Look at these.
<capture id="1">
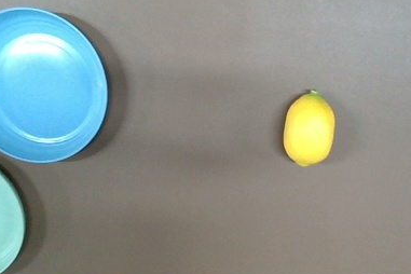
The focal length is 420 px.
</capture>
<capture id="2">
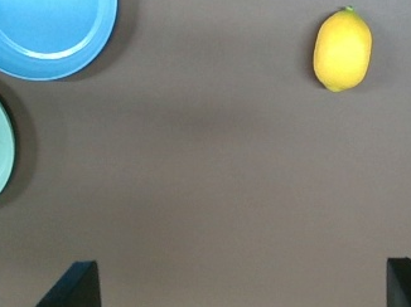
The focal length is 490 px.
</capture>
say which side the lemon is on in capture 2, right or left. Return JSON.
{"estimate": "right"}
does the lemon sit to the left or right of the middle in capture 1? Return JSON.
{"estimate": "right"}
